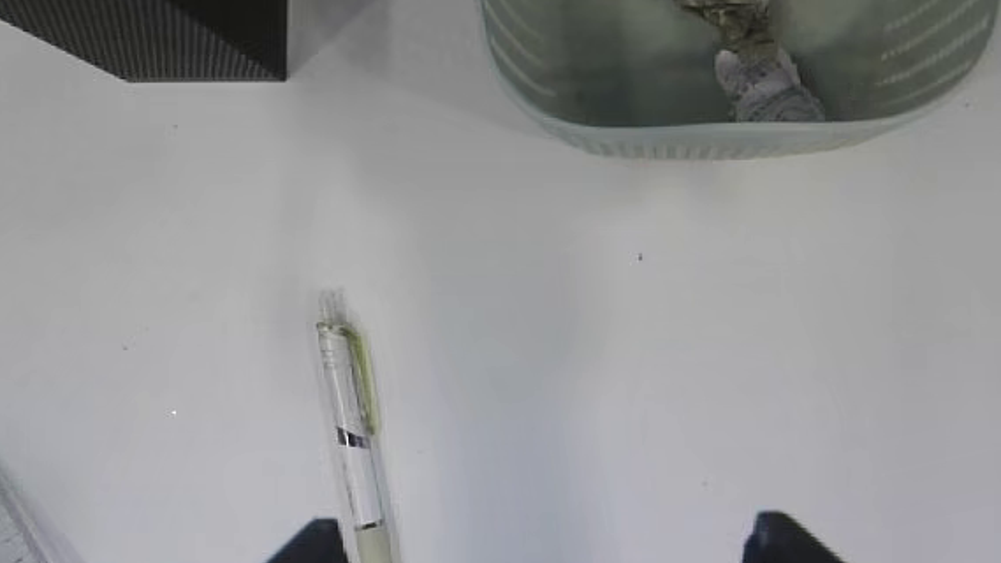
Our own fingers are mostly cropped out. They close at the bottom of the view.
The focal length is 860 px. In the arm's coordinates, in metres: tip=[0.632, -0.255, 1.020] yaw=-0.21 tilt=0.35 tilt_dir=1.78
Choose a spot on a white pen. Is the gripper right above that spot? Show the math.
White pen: at (342, 349)
Where the gripper would land: (612, 362)
Gap right in the picture ≈ -0.110 m
Gap up in the picture ≈ 0.005 m
Picture right, in the arm's axes = (cos(yaw), sin(yaw)) = (cos(-0.21), sin(-0.21)) = (0.978, -0.208)
Picture up, in the arm's axes = (-sin(yaw), cos(yaw)) = (0.208, 0.978)
Move = gap right × picture right + gap up × picture up = -0.110 × (0.978, -0.208) + 0.005 × (0.208, 0.978) = (-0.107, 0.028) m
Goal = tip + move = (0.632, -0.255) + (-0.107, 0.028) = (0.525, -0.227) m
Length of the move = √((-0.107)² + 0.028²) = 0.111 m
Lined up (within 0.02 m)? 0.111 ≥ 0.02, so no
